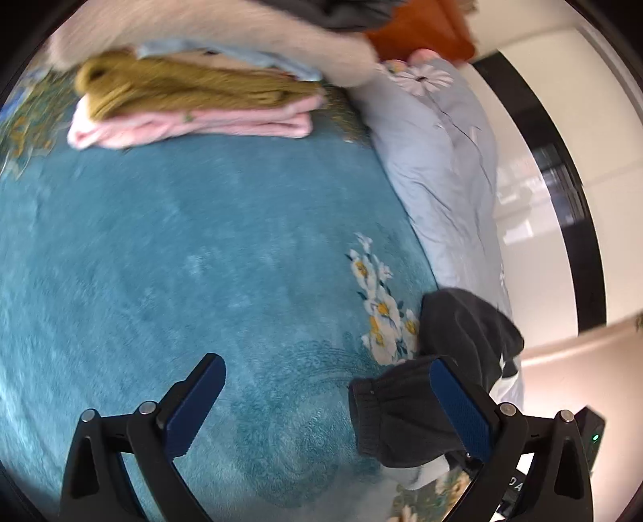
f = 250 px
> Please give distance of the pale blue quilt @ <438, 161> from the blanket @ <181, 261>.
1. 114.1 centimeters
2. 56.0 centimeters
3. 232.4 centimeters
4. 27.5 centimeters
2. 56.0 centimeters
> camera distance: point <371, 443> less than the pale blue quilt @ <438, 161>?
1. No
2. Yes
2. Yes
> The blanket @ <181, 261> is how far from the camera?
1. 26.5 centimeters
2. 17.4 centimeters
2. 17.4 centimeters
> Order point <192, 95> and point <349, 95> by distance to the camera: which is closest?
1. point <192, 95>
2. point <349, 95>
1. point <192, 95>
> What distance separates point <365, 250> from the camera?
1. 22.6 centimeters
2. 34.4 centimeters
2. 34.4 centimeters
